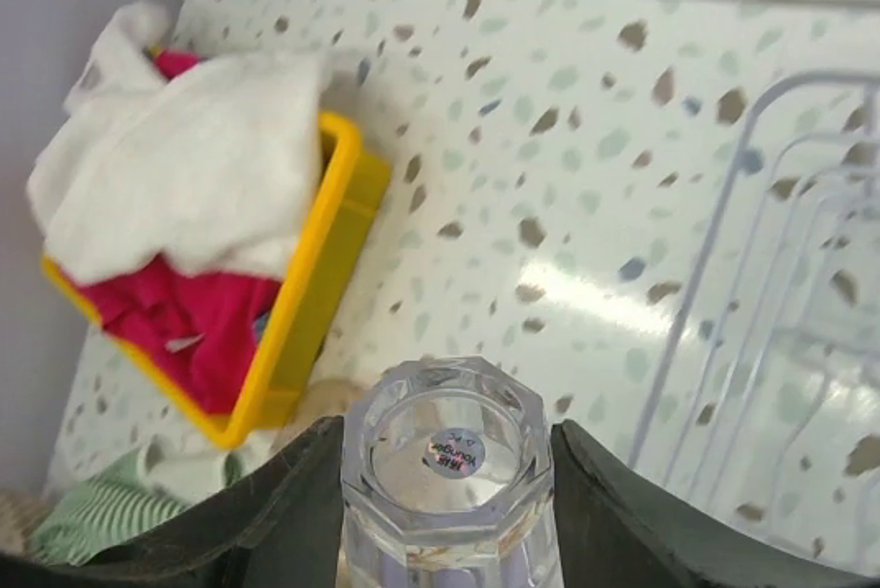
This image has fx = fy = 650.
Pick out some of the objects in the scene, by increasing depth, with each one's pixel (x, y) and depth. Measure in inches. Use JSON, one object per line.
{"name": "white cloth", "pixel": [216, 165], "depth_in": 17.4}
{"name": "yellow plastic bin", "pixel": [354, 185], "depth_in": 17.6}
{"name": "red cloth", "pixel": [198, 330], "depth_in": 19.8}
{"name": "green striped cloth", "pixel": [112, 508], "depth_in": 22.4}

